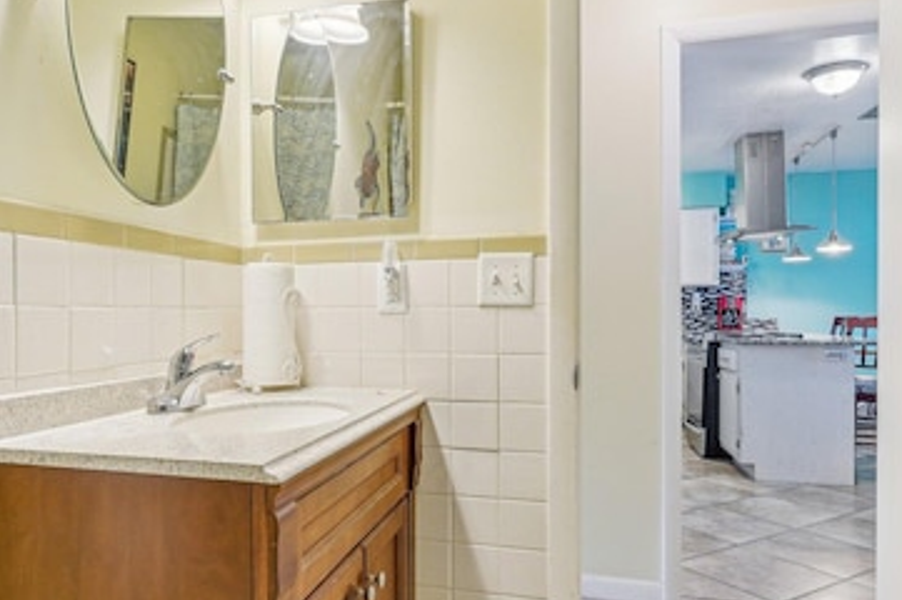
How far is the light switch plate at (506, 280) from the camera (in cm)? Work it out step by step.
Opposite edges: (477, 279), (534, 279)
Actual span ≈ 12.4 cm
Apparent span = 534 - 477 = 57 px
Focal length ≈ 620 px
Distance = focal length · actual span / apparent span = 620 · 12.4 / 57 = 134.9 cm
